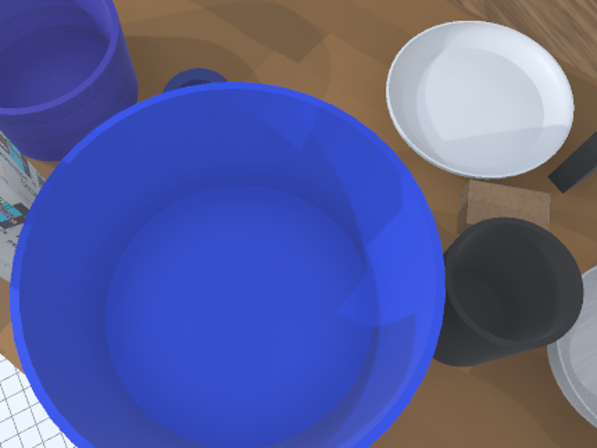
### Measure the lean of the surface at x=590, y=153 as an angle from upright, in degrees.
0°

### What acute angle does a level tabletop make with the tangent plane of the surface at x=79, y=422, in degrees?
85°

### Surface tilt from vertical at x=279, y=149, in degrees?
9°

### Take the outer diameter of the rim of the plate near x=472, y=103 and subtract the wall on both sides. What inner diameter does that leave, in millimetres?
128 mm

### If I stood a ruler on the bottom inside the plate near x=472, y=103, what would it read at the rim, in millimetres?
13 mm

